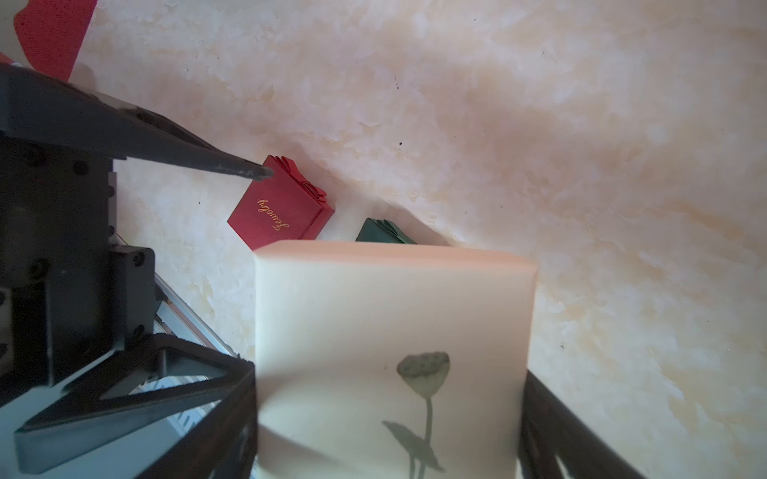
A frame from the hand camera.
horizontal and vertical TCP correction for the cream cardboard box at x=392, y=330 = right 2 millimeters, up 33 millimeters
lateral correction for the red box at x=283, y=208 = left
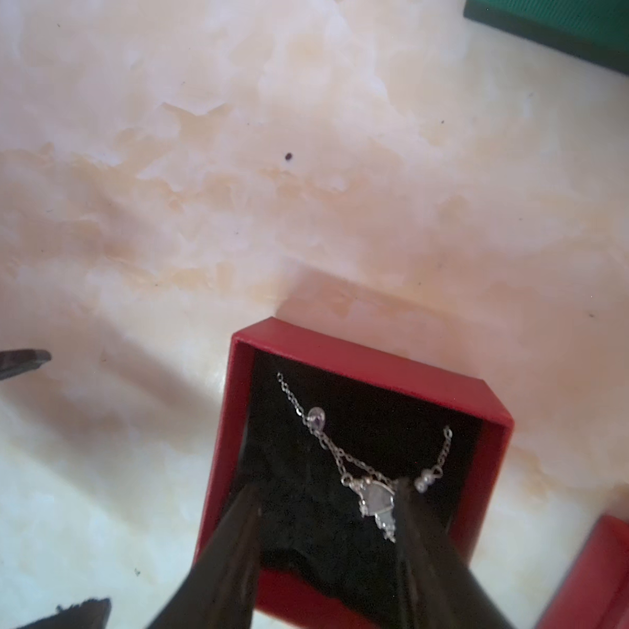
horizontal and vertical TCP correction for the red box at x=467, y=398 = right 42 millimeters, up 17 millimeters
